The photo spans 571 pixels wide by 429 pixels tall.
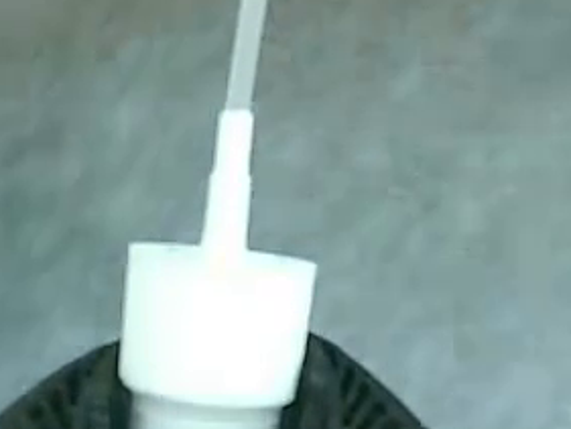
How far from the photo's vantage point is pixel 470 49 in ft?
0.681

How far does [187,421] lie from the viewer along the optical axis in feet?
0.376

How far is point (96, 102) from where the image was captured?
20.6 centimetres

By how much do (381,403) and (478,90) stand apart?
0.108 m

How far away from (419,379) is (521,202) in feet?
0.145

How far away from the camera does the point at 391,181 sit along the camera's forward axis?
20.1 cm

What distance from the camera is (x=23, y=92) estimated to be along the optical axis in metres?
0.206

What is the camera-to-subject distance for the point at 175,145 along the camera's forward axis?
0.203m

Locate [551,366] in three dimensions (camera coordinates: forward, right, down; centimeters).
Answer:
(19.3, 5.5, 3.1)

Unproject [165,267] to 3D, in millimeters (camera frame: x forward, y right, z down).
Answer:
(118, -15, 7)

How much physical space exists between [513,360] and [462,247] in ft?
0.084

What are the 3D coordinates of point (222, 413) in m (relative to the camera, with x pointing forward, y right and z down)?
(0.115, -0.008, 0.025)

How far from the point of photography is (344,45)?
20.8 centimetres

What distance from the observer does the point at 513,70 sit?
0.678ft

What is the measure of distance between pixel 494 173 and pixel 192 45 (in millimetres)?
74

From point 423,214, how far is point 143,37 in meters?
0.075

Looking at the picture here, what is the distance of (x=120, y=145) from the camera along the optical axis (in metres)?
0.203
